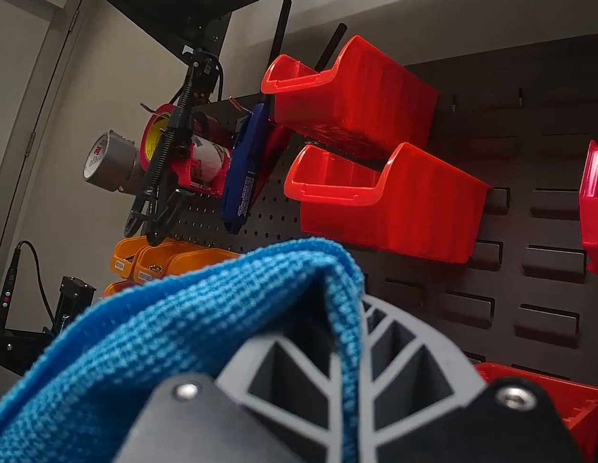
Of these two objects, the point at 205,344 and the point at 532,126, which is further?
the point at 532,126

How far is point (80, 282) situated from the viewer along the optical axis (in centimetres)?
74.3

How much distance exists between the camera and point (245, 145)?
517mm

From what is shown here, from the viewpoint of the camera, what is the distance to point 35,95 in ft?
6.876

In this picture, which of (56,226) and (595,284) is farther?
(56,226)

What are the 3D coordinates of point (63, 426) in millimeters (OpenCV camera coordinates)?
(-48, 40, 94)

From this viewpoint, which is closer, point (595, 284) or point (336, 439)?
point (336, 439)

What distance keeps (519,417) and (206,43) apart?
985 millimetres

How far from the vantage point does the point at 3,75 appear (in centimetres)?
199.8

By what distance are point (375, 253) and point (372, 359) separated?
1.327 ft

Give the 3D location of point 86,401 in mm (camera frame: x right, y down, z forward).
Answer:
(-43, 34, 95)

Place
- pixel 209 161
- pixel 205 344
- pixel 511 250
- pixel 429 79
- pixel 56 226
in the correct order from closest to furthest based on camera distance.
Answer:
1. pixel 205 344
2. pixel 511 250
3. pixel 429 79
4. pixel 209 161
5. pixel 56 226

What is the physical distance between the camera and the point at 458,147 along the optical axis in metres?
0.445

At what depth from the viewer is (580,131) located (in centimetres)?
35.9

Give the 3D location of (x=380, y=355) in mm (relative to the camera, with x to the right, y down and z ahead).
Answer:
(17, 27, 99)

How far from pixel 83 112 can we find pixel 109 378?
6.411ft

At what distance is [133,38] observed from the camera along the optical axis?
62.41 inches

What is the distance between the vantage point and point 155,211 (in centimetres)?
60.5

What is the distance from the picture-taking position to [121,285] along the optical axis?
79.7 cm

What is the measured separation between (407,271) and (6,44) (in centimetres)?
228.0

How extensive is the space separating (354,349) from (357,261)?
418 mm

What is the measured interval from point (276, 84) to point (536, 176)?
250 millimetres

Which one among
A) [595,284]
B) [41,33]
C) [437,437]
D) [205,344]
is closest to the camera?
[437,437]
